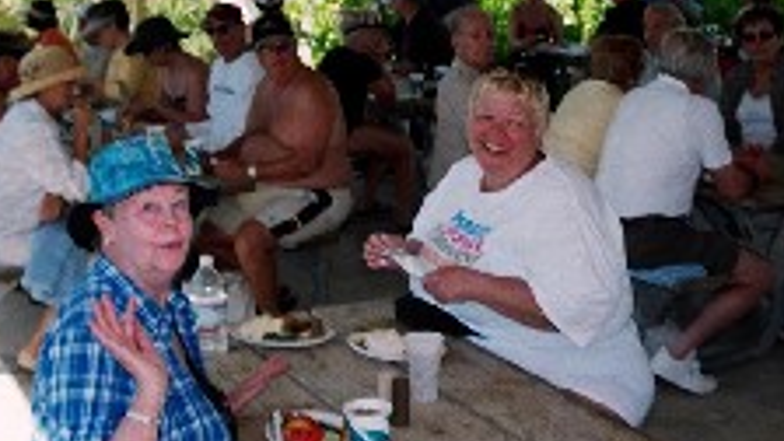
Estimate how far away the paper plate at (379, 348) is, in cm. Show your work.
Edge pixels: (346, 342), (406, 346)
True span ≈ 15.5 cm
Span in the image = √((406 − 346)² + (346 − 342)²) = 60 px
Focal length ≈ 1300 px
Distance from the camera = focal length × true span ÷ span in the image = 1300 × 15.5 ÷ 60 = 335.8 cm
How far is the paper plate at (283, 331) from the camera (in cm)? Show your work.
Edge pixels: (232, 331), (335, 331)
True span ≈ 27.6 cm
Span in the image = 335 − 232 = 103 px
Distance from the camera = focal length × true span ÷ span in the image = 1300 × 27.6 ÷ 103 = 348.3 cm
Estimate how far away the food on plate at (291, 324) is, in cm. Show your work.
Edge pixels: (264, 334), (325, 329)
True span ≈ 16.9 cm
Span in the image = √((325 − 264)² + (334 − 329)²) = 61 px
Distance from the camera = focal length × true span ÷ span in the image = 1300 × 16.9 ÷ 61 = 360.2 cm
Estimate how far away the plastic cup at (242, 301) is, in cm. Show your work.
Edge pixels: (234, 270), (238, 325)
True span ≈ 22.1 cm
Span in the image = √((238 − 234)² + (325 − 270)²) = 55 px
Distance from the camera = focal length × true span ÷ span in the image = 1300 × 22.1 ÷ 55 = 522.4 cm
